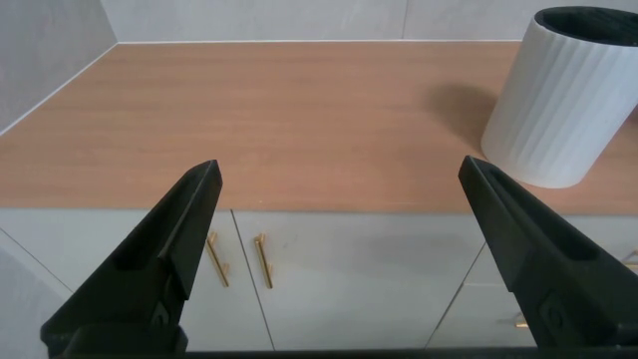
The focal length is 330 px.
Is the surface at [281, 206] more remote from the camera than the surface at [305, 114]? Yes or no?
no
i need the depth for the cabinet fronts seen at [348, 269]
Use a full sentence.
In this image, the depth of the cabinet fronts seen at [348, 269] is roughly 23.4 in.
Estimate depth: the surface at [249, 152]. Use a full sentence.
The distance between the lens and the surface at [249, 152] is 20.8 in.
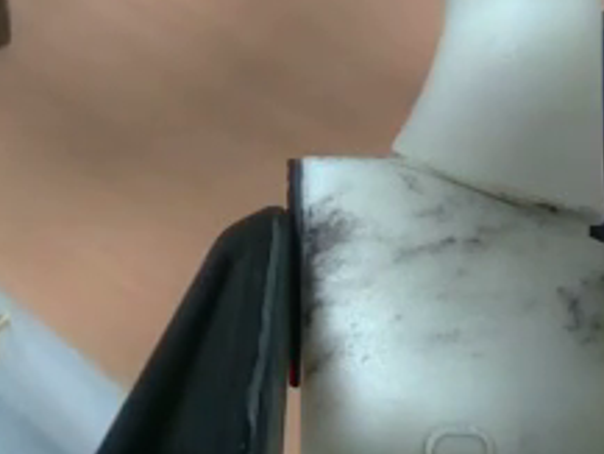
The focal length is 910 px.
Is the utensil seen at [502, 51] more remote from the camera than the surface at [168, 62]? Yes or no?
no
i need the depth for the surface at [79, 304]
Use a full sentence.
In this image, the depth of the surface at [79, 304] is roughly 20.7 in.
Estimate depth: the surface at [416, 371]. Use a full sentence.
The distance between the lens and the surface at [416, 371] is 5.0 in.
